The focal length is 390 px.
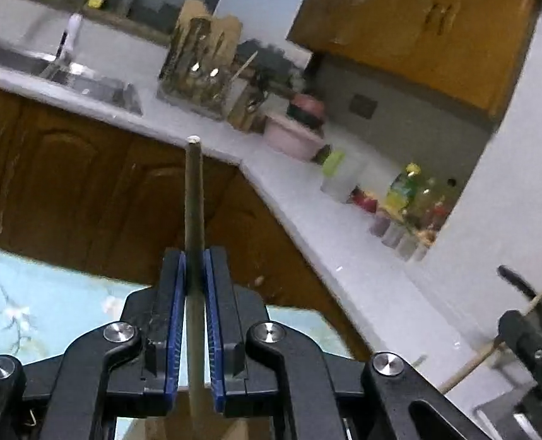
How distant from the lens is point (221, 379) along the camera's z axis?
0.255ft

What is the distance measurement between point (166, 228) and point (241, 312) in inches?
50.55

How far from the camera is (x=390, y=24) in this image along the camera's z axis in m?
1.193

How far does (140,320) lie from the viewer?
9.4 cm

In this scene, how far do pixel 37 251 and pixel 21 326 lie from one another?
0.964 metres

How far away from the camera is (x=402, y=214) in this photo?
124.7 cm

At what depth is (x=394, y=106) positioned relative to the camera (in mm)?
1537

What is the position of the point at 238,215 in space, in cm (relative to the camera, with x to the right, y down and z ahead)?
(-10.2, -1.5, 123.4)

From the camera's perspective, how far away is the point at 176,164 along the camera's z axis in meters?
1.225

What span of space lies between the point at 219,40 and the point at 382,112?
754 millimetres

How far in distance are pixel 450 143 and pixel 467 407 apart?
947mm

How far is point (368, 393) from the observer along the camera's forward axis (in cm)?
7.8

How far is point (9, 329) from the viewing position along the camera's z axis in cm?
35.7

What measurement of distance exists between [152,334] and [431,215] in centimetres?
126.3

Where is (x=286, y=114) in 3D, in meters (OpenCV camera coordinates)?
(0.081, -0.486, 1.767)

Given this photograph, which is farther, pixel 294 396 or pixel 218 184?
pixel 218 184

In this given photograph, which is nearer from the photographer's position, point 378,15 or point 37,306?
point 37,306

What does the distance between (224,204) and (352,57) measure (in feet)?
2.388

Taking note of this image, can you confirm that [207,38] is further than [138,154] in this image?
Yes

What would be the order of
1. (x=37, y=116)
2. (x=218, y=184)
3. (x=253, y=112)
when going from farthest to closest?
(x=253, y=112) > (x=218, y=184) > (x=37, y=116)

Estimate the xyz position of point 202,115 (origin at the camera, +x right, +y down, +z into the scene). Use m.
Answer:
(-0.284, -0.441, 1.585)

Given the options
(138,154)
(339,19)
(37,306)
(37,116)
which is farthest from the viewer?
(339,19)

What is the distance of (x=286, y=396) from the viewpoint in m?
0.073
